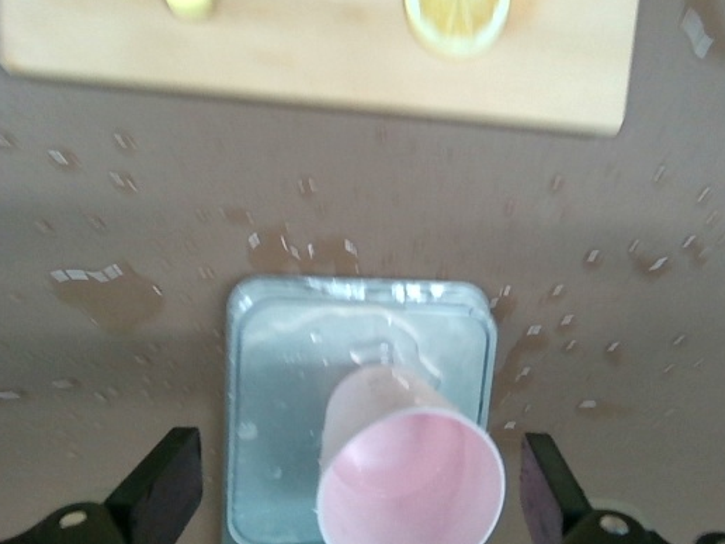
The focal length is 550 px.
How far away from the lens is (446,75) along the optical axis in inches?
11.49

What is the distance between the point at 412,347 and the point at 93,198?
0.618ft

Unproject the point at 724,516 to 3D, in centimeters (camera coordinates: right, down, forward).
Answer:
(26.9, 18.2, 39.1)

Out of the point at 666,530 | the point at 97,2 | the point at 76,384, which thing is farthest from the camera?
the point at 666,530

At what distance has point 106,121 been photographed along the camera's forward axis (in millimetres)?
291

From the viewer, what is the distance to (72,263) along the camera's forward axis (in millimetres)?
303

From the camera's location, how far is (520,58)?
0.967ft

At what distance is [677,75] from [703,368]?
0.199 meters

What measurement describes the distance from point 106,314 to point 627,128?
32.6 cm

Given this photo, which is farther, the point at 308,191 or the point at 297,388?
the point at 308,191

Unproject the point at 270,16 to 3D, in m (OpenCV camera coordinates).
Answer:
(-0.047, -0.130, 0.275)

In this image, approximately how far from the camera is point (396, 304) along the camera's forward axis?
0.962ft

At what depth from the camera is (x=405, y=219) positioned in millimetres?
320

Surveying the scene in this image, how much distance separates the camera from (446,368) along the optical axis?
0.975ft

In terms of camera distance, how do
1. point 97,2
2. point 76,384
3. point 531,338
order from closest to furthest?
point 97,2 → point 76,384 → point 531,338

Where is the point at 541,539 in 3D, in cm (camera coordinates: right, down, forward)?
(4.2, 6.3, 12.8)

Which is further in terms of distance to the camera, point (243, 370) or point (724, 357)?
point (724, 357)

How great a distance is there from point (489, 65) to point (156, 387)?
26.2cm

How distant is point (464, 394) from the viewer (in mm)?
301

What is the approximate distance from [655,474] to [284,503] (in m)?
0.262

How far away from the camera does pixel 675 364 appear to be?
36.2 centimetres

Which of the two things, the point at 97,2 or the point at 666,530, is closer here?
the point at 97,2

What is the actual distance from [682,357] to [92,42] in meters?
0.402
